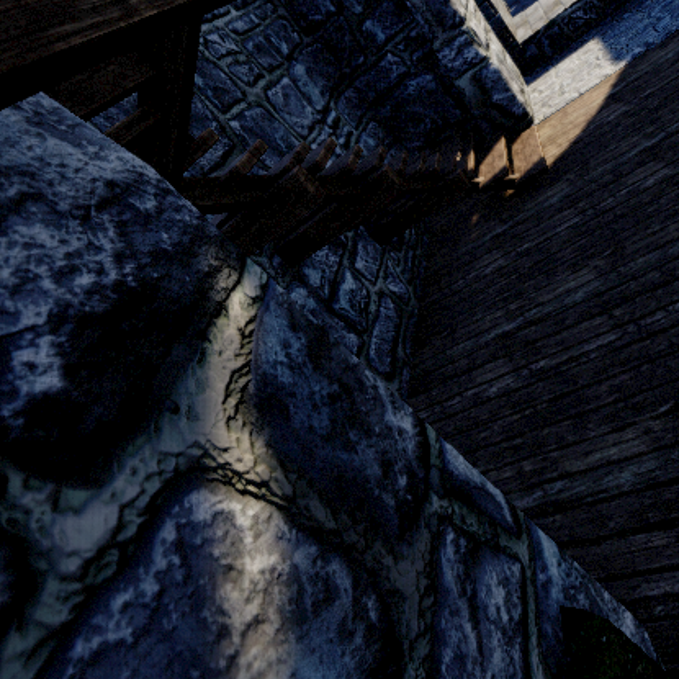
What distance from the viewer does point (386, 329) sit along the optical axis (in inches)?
183

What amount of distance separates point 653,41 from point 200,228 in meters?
6.61

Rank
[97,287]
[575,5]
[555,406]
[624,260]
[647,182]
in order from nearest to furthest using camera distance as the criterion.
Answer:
[97,287]
[555,406]
[624,260]
[647,182]
[575,5]

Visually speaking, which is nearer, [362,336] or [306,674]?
[306,674]

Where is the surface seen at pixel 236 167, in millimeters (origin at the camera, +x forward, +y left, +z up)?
(2293, 453, 774)

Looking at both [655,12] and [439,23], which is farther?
[655,12]

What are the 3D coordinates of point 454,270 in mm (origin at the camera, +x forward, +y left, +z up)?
(5273, -1189, 726)

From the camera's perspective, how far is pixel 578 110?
5.63m

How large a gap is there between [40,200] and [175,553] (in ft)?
1.92

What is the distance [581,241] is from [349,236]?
6.65ft

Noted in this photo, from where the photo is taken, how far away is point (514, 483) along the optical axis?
10.2 feet

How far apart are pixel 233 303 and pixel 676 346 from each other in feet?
9.17

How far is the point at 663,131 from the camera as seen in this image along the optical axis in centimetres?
422

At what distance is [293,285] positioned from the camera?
12.9 ft

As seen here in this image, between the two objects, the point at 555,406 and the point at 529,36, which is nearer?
the point at 555,406

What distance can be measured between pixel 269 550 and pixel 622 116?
18.2 ft

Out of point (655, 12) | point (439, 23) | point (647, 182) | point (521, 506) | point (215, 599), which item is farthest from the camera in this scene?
point (655, 12)

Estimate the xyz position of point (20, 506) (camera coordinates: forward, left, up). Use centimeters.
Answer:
(68, 38, -20)

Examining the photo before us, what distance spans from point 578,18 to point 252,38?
5.01 meters

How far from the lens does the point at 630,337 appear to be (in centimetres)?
314

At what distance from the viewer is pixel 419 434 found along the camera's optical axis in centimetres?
140

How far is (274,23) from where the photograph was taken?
18.2 ft

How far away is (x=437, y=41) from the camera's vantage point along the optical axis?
5.61 metres
